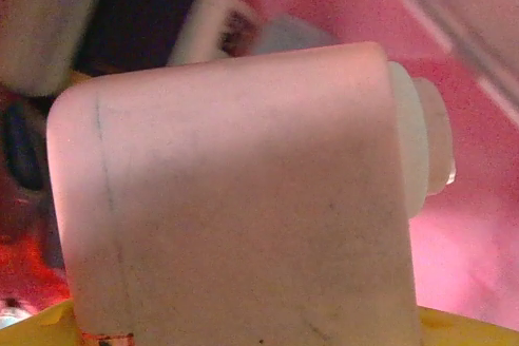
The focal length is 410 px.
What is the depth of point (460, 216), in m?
0.196
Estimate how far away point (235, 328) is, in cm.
6.6
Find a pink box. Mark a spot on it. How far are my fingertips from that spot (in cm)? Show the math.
Where the fingertips would meet: pixel (250, 323), depth ≈ 9.3 cm
Pink box: pixel (243, 219), depth ≈ 6.5 cm
Forward = object depth - fingertip depth = 6.5 - 9.3 = -2.8 cm
Right of the fingertips ≈ -0.2 cm
Down from the fingertips ≈ -2.7 cm
Straight-line distance = √(forward² + right² + down²) = √((-2.8)² + (-0.2)² + (-2.7)²) = 3.9 cm
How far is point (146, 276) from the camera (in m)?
0.066
